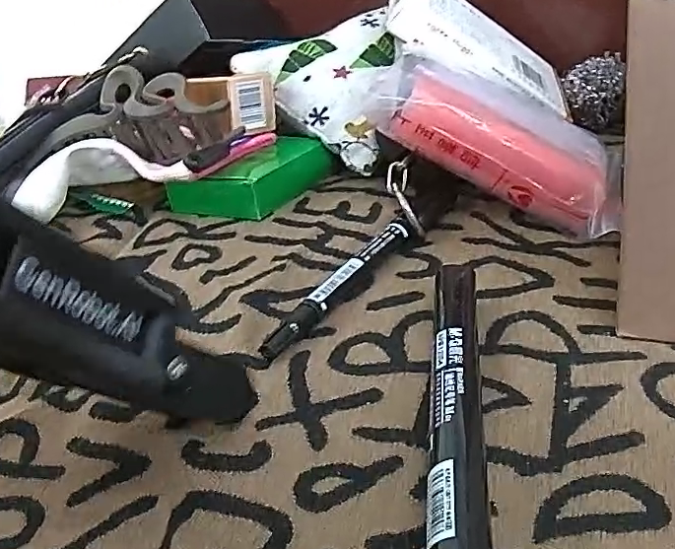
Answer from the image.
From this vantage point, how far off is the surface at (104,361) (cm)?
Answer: 13
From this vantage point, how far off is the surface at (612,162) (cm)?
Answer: 32
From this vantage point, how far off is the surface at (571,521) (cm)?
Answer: 17
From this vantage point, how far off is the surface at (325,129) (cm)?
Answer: 37
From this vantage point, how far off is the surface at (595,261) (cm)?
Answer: 28
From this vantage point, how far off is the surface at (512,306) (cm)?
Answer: 26
